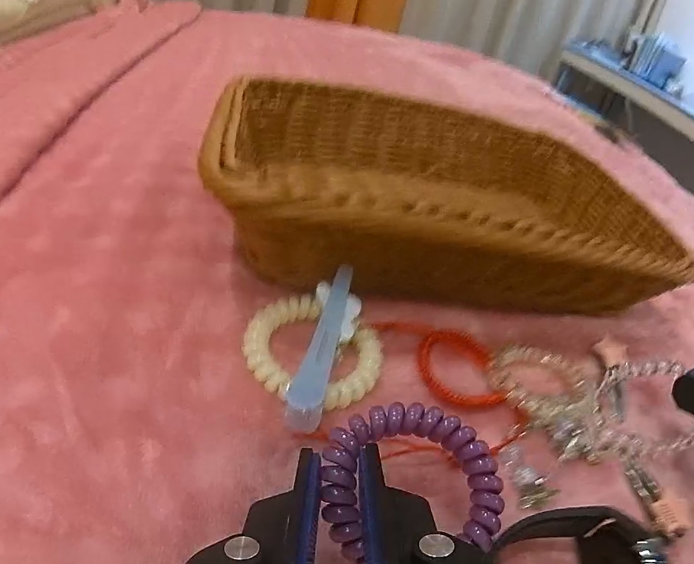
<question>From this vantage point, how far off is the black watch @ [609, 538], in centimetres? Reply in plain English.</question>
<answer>The depth of the black watch @ [609, 538] is 10.7 centimetres.</answer>
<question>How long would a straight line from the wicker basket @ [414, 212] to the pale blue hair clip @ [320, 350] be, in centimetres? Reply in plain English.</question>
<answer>The distance from the wicker basket @ [414, 212] to the pale blue hair clip @ [320, 350] is 6.1 centimetres.</answer>
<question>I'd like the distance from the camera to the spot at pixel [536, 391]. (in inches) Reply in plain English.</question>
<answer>The spot at pixel [536, 391] is at a depth of 7.4 inches.</answer>
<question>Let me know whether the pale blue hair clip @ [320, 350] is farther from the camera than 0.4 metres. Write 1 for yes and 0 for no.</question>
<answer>0</answer>
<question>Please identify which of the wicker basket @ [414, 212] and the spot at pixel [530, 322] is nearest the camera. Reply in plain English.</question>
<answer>Looking at the wicker basket @ [414, 212] and the spot at pixel [530, 322], the camera sits closer to the wicker basket @ [414, 212].</answer>
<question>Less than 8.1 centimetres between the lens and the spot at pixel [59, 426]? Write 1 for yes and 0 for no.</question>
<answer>0</answer>
